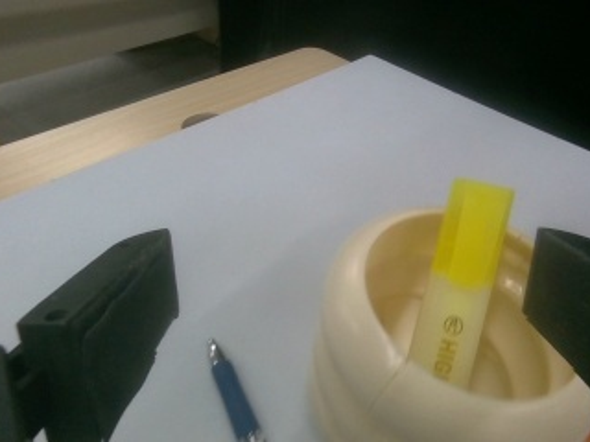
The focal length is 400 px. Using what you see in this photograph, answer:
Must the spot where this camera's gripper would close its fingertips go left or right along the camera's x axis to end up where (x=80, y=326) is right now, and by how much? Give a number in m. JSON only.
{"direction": "left", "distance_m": 0.046}

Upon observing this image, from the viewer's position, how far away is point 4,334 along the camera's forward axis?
0.22 meters

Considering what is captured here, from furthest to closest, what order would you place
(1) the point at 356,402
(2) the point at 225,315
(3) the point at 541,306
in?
1. (2) the point at 225,315
2. (1) the point at 356,402
3. (3) the point at 541,306

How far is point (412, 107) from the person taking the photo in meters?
0.43

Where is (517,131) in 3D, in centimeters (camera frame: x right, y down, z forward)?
(23.5, -9.5, 41.2)

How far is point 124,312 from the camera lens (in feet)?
0.23

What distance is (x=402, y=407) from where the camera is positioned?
0.12 meters

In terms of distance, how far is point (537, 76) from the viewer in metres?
0.72

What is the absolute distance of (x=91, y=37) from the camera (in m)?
1.38

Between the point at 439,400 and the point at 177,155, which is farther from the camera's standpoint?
the point at 177,155

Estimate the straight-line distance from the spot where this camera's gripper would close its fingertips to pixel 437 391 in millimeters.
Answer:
50

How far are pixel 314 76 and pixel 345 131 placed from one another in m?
0.16

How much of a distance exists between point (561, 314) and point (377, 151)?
298mm

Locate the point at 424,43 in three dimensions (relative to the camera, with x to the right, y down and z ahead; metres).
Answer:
(0.289, -0.396, 0.875)

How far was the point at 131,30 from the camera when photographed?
146.5 cm

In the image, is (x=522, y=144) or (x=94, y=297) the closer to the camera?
(x=94, y=297)

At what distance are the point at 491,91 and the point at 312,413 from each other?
0.80 meters

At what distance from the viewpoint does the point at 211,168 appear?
33.3 cm

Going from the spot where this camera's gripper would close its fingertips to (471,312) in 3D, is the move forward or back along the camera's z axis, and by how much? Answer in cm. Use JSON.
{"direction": "forward", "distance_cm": 4.1}

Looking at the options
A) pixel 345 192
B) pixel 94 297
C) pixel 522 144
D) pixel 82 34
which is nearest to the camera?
pixel 94 297

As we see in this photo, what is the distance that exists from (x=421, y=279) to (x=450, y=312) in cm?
3.5

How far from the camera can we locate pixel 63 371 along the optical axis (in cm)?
6.0

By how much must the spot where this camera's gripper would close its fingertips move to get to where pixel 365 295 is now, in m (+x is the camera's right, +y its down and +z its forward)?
(0.010, 0.018, 0.022)

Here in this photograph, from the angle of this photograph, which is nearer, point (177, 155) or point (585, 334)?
point (585, 334)

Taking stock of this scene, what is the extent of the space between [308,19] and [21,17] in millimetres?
844

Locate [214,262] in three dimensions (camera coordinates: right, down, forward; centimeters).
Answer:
(-5.2, 2.7, 26.5)

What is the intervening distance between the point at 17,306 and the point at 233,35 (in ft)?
4.76
